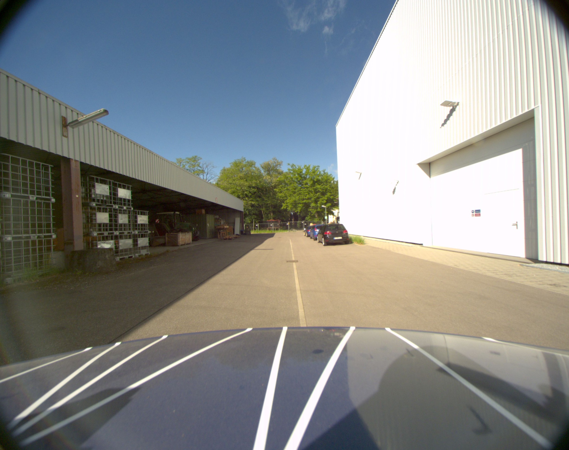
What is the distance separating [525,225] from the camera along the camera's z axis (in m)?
6.37

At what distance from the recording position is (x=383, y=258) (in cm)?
867

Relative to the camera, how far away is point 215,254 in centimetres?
1164

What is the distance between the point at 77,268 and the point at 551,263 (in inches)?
546

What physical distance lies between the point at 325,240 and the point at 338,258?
11.8ft

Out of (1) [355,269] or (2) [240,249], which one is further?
(2) [240,249]

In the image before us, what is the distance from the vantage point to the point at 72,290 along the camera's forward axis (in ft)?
17.4

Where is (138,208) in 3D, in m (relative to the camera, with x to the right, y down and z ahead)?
(-20.63, -2.58, 27.98)

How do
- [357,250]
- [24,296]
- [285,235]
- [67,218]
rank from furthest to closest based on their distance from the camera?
[285,235], [357,250], [67,218], [24,296]

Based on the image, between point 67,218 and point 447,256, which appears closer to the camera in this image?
point 67,218

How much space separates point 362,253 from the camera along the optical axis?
33.1 feet

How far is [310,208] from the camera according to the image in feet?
156

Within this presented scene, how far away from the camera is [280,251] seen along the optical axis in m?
12.9

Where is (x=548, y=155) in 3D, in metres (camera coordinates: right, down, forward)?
(6.92, -1.90, 5.27)

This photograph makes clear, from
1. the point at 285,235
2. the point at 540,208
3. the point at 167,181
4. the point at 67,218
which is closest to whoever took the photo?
the point at 540,208

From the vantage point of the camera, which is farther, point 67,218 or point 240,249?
point 240,249

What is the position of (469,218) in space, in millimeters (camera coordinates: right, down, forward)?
(7691, -352, 8346)

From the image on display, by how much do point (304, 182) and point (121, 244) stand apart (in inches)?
1472

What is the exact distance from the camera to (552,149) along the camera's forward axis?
204 inches

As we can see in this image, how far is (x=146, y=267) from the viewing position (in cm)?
816

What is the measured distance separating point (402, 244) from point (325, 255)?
5579 mm

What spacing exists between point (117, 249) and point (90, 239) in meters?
2.41

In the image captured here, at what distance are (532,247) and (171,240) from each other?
18.3 meters
